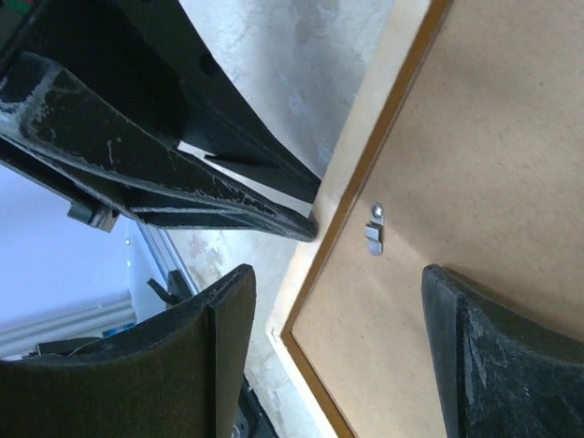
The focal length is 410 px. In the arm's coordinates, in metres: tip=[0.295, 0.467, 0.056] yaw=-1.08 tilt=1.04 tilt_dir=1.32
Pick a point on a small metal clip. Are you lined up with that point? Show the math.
Small metal clip: at (375, 224)
Where the gripper would land if lowered straight down: (397, 255)
Error right in the image ≈ -0.012 m
Error up in the image ≈ 0.011 m
Image right, in the arm's axes = (cos(yaw), sin(yaw)) = (cos(-1.08), sin(-1.08)) = (0.471, -0.882)
Image up, in the arm's axes = (-sin(yaw), cos(yaw)) = (0.882, 0.471)
Move = error right × image right + error up × image up = -0.012 × (0.471, -0.882) + 0.011 × (0.882, 0.471) = (0.004, 0.016) m
New position = tip + move = (0.295, 0.467) + (0.004, 0.016) = (0.299, 0.483) m
Distance to move = √(0.004² + 0.016²) = 0.016 m
Lined up (within 0.02 m)? 0.016 < 0.02, so yes
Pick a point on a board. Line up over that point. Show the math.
Board: at (548, 181)
Where the gripper would land if lowered straight down: (397, 255)
Error right in the image ≈ 0.057 m
Error up in the image ≈ 0.037 m
Image right, in the arm's axes = (cos(yaw), sin(yaw)) = (cos(-1.08), sin(-1.08)) = (0.471, -0.882)
Image up, in the arm's axes = (-sin(yaw), cos(yaw)) = (0.882, 0.471)
Move = error right × image right + error up × image up = 0.057 × (0.471, -0.882) + 0.037 × (0.882, 0.471) = (0.059, -0.033) m
New position = tip + move = (0.295, 0.467) + (0.059, -0.033) = (0.354, 0.434) m
Distance to move = √(0.059² + (-0.033)²) = 0.068 m
Lined up already (within 0.02 m)? 0.068 ≥ 0.02, so no
